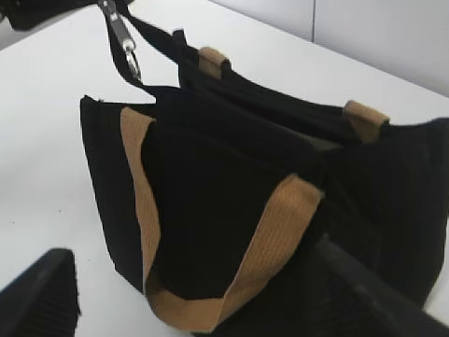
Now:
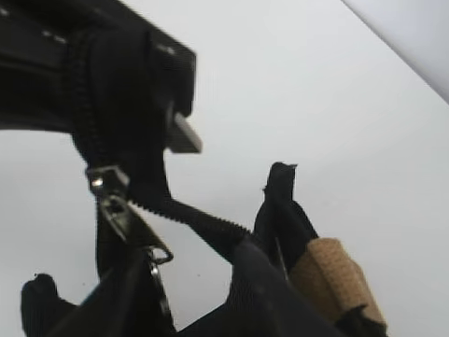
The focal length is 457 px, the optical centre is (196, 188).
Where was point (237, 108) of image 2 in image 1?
[160, 80]
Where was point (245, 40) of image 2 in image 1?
hidden
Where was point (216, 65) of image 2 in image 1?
hidden
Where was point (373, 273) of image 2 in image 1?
hidden
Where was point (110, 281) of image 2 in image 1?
on the gripper
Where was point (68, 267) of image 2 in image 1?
[83, 200]
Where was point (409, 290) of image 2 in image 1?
hidden
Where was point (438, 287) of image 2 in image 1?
hidden
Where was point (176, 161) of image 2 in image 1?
hidden
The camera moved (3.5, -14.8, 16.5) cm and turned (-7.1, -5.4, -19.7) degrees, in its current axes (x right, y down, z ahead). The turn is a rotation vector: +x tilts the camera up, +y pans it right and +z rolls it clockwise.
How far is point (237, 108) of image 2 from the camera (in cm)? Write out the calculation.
Same point in image 1: (160, 80)
Lens distortion: small
Without the rotation = (160, 80) rotated by (7.1, 5.4, 19.7) degrees = (252, 20)
Disparity in y = 20 - 108 = -88 px
Pixels from centre = 20 - 188 = -168 px
Depth = (focal length × move down - pixels from centre × move ahead) / disparity = (457 × (-14.8) - (-168) × 16.5) / (-88) = (-6763.6 - (-2772)) / (-88) = -3991.6 / (-88) = 45.4 cm
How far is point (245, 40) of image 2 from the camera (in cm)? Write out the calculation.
Same point in image 1: hidden, so can't triangulate
Depth ≈ 51.9 cm
